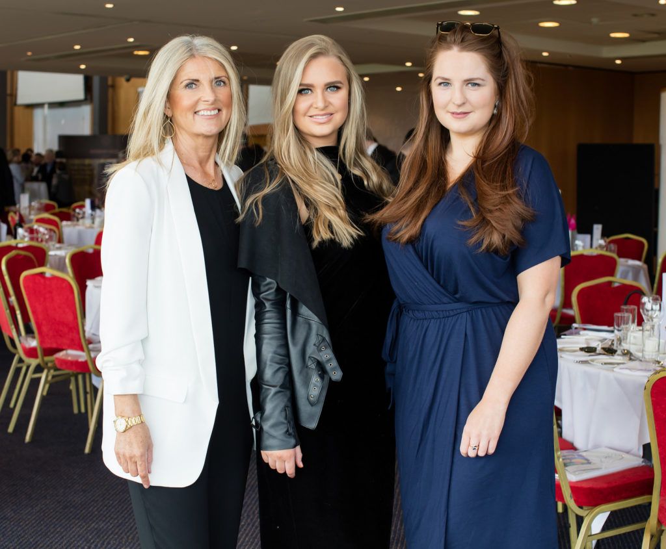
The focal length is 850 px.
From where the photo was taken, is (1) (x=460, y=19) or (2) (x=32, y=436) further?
(1) (x=460, y=19)

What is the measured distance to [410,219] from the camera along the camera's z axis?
2072 mm

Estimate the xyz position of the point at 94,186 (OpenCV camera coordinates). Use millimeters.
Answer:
(-5626, -2088, 20109)

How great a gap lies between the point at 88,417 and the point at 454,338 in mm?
4103

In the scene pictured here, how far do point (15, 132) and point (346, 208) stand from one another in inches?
1114

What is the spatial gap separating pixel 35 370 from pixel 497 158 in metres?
5.67

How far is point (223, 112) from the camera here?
2.18 m

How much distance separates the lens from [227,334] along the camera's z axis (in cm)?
213

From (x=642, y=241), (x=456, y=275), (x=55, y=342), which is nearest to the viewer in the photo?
(x=456, y=275)

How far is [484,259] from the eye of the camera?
1974 mm

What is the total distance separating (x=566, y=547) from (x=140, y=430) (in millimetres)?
2374

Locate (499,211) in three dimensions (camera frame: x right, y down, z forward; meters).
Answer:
(0.38, -0.14, 1.95)

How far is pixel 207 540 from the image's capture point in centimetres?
215

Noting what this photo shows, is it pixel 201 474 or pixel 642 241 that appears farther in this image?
pixel 642 241

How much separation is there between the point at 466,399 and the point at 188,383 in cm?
67

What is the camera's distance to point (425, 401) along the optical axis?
6.94 feet

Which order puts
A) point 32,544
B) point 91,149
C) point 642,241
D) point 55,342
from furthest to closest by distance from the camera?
point 91,149 → point 642,241 → point 55,342 → point 32,544

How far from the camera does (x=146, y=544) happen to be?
2.09 metres

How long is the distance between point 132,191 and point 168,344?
14.6 inches

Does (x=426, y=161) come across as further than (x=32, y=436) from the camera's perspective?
No

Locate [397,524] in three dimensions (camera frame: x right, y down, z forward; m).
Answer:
(0.29, 1.15, 3.92)

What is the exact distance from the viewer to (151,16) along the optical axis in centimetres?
991

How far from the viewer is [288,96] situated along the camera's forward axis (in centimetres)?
222
